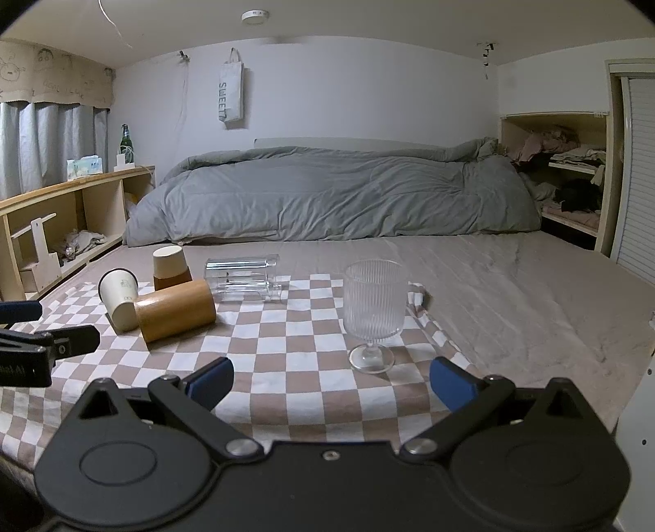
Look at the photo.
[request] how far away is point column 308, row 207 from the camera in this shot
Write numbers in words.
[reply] One hundred fourteen centimetres.
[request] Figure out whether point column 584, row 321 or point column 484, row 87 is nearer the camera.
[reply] Point column 584, row 321.
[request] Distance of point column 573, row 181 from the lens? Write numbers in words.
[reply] One hundred nineteen centimetres.
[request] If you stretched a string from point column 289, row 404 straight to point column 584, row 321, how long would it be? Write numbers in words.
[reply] Sixty-six centimetres.
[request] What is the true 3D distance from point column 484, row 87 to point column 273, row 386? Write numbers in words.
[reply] One hundred eighty-three centimetres.
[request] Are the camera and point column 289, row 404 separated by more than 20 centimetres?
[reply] Yes.
